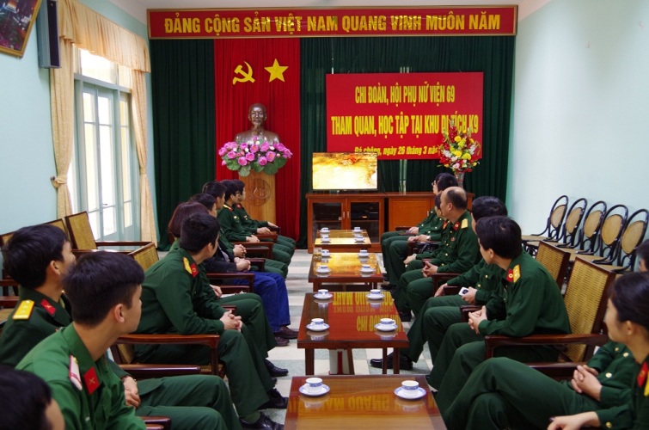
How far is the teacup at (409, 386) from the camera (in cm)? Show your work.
Edge pixels: (401, 386), (419, 387)
Real size ~ 7.9 cm
Apparent size = sqrt((419 - 401)**2 + (387 - 386)**2) = 18 px
Focal length ~ 650 px
Depth = focal length * real size / apparent size = 650 * 7.9 / 18 = 285.3 cm
